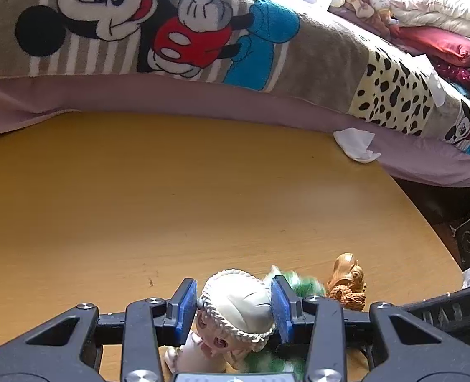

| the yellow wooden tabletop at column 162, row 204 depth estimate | 299 mm |
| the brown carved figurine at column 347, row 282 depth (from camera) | 255 mm |
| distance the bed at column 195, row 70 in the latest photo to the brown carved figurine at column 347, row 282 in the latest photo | 308 mm |
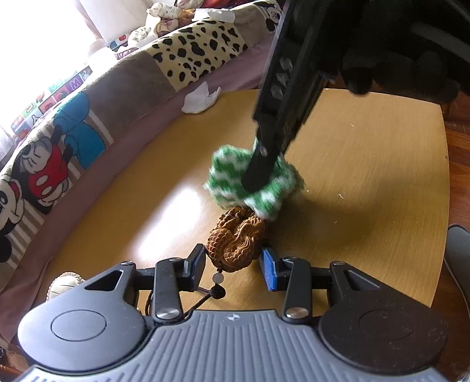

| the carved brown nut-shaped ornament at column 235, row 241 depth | 142 mm |
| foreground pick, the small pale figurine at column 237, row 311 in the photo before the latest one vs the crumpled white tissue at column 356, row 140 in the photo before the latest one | the small pale figurine |
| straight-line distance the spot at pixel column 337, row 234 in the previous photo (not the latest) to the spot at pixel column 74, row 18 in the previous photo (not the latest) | 392 mm |
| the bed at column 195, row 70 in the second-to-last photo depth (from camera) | 384 mm |
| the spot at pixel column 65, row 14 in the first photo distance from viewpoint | 267 mm |
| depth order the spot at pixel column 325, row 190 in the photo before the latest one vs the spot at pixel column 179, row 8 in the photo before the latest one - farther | the spot at pixel column 325, row 190 in the photo before the latest one |
